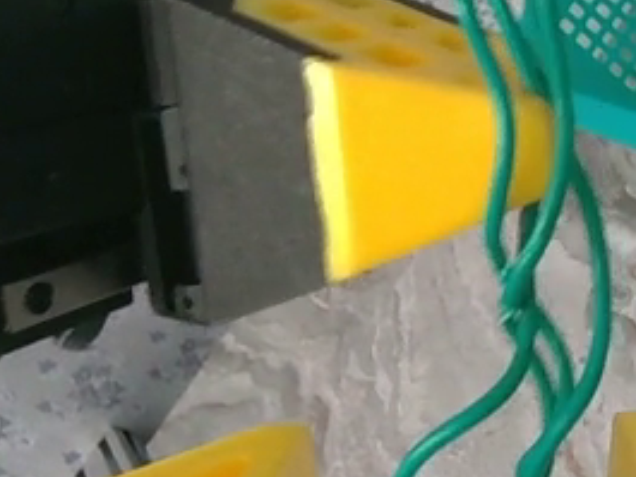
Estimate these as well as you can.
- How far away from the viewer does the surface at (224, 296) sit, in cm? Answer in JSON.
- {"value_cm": 16.9}
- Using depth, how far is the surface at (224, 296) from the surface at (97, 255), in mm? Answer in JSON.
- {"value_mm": 29}
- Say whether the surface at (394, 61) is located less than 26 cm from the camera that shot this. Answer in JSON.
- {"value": true}
